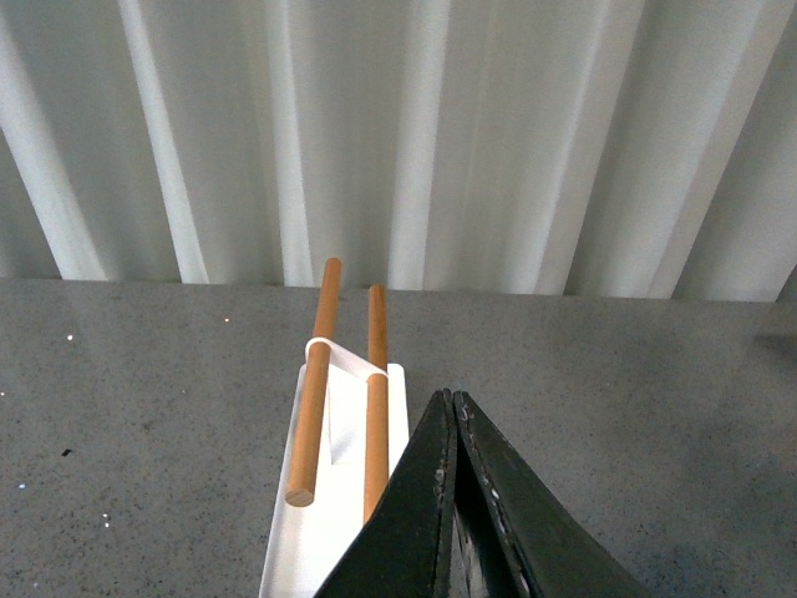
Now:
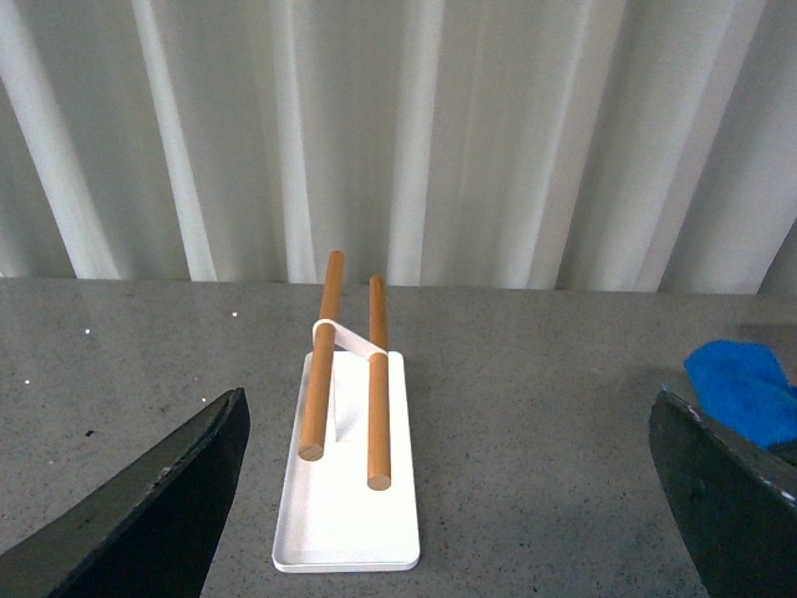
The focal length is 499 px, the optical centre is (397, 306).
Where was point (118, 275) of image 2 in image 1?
[105, 276]
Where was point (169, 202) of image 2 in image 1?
[159, 200]
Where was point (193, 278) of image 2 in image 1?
[184, 280]
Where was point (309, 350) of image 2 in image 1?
[303, 363]
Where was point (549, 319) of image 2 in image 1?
[558, 327]
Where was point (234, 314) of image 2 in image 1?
[226, 320]
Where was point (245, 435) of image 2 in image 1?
on the gripper
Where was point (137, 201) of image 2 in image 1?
[125, 198]
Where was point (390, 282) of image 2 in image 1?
[391, 285]
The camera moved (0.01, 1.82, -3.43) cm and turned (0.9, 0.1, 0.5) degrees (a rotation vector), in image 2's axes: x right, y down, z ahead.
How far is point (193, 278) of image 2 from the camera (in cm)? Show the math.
Match in image 1: (184, 280)
Lens distortion: small
Corrected for the turn = (184, 280) rotated by (-0.9, -0.1, -0.5) degrees = (183, 290)
Disparity in y = 290 - 278 = 12 px
Pixels from centre = 290 - 306 = -16 px
Depth = (focal length · move down - pixels from centre · move ahead) / disparity = (499 · 1.82 - (-16) · (-3.43)) / 12 = (908.18 - 54.88) / 12 = 853.3 / 12 = 71.1 cm
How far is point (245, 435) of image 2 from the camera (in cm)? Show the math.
Match in image 1: it moves with the camera, so can't triangulate
Depth by eye ≈ 10.1 cm
